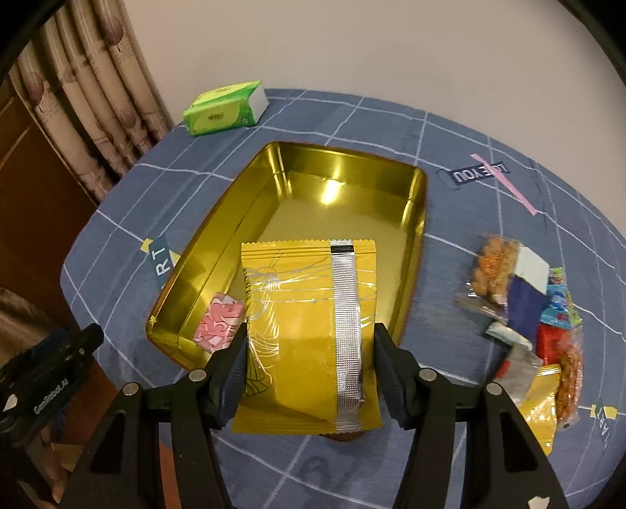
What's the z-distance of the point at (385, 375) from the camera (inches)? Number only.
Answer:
3.3
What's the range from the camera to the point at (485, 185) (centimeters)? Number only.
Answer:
25.2
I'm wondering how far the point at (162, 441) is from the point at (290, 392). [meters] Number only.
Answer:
0.178
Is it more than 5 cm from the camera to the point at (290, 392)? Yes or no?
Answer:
Yes.
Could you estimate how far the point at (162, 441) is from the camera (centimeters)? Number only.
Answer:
14.8
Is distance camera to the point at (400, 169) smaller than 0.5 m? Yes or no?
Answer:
Yes.
